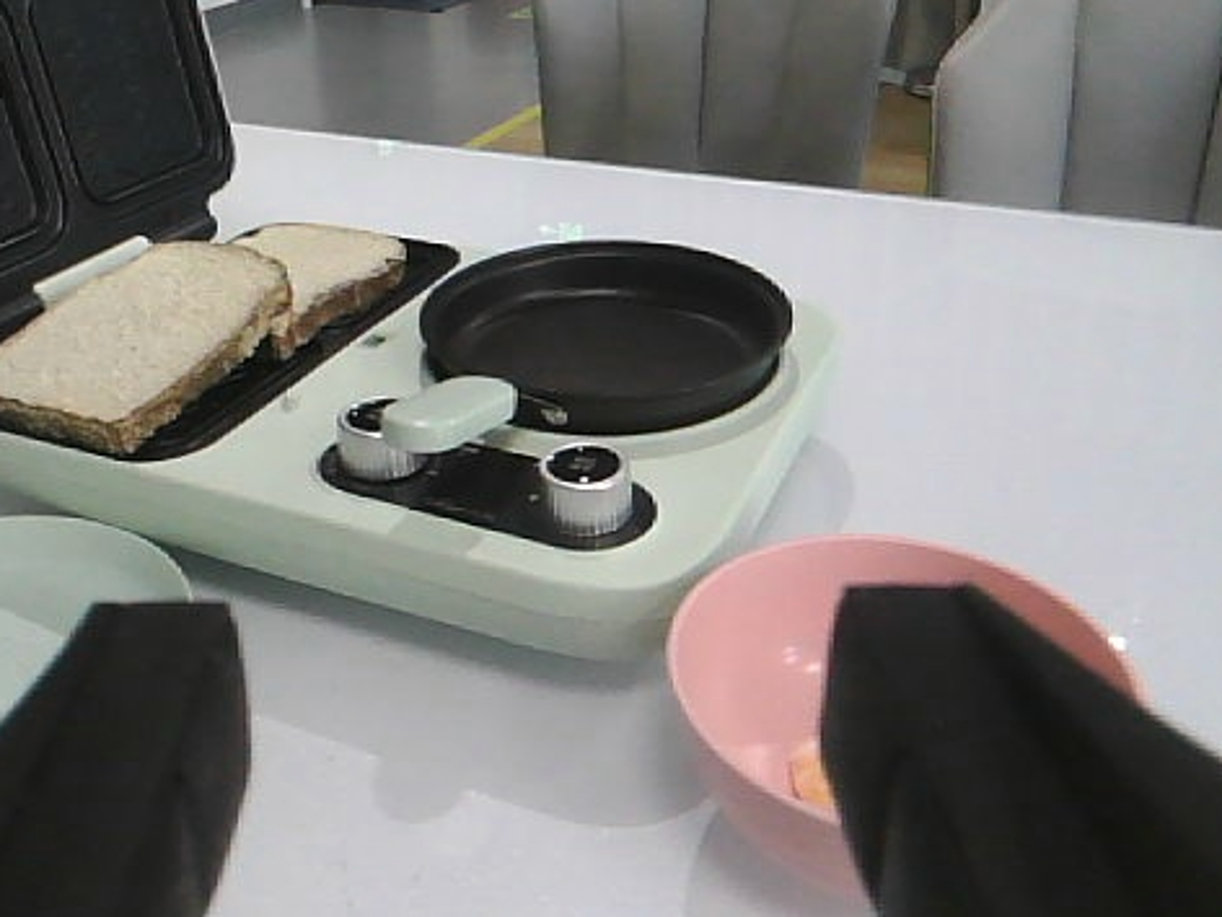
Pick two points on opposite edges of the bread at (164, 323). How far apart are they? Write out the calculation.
True size ≈ 13.6 cm
Opposite edges: (22, 431), (256, 254)
Size in the image = √((256 - 22)² + (431 - 254)²) = 293 px
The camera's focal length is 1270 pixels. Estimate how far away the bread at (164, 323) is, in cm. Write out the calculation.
Depth = focal length × true size / size in the image = 1270 × 13.6 / 293 = 58.9 cm
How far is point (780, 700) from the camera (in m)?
0.416
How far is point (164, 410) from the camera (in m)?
0.510
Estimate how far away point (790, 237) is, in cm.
85.2
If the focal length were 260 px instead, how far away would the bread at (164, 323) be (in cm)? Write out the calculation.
Depth = focal length × true size / size in the image = 260 × 13.6 / 293 = 12.1 cm
